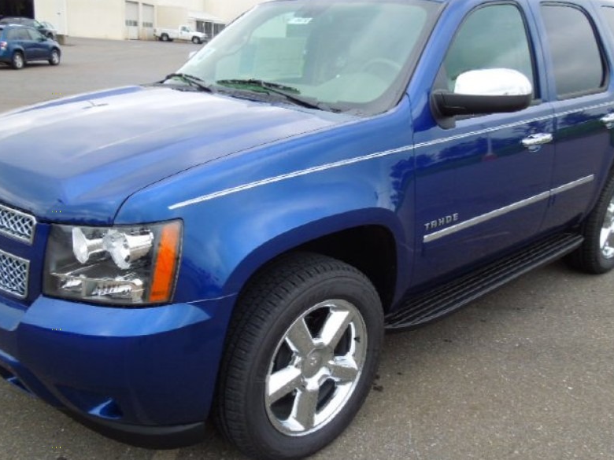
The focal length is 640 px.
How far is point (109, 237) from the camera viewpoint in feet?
6.63

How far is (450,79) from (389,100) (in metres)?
0.41

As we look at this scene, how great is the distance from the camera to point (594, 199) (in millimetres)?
4341

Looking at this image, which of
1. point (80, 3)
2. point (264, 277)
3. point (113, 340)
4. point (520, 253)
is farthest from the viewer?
point (80, 3)

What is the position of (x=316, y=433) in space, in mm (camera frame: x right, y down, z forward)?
(40, 837, 2606)

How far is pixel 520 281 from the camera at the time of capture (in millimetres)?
4613

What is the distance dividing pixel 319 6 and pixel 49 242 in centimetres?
213

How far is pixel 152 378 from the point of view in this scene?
2.02 meters

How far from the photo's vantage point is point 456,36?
10.1ft

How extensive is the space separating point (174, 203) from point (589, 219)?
3.39m

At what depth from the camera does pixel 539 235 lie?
390 centimetres

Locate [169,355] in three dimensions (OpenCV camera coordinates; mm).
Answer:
(-439, 400, 2024)

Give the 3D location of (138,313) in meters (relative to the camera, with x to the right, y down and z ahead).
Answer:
(-0.53, 0.26, 2.00)

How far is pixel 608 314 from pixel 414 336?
1.34 m

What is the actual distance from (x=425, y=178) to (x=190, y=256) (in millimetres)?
1210

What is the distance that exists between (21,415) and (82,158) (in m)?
1.28

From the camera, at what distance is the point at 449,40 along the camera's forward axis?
3.02 m

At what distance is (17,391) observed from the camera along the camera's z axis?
298 centimetres

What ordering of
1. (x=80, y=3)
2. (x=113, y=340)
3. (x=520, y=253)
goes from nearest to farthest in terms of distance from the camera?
(x=113, y=340) → (x=520, y=253) → (x=80, y=3)

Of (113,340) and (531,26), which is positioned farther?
(531,26)

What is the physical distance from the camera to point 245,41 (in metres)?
3.67

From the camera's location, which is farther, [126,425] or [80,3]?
[80,3]

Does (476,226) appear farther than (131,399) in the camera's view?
Yes
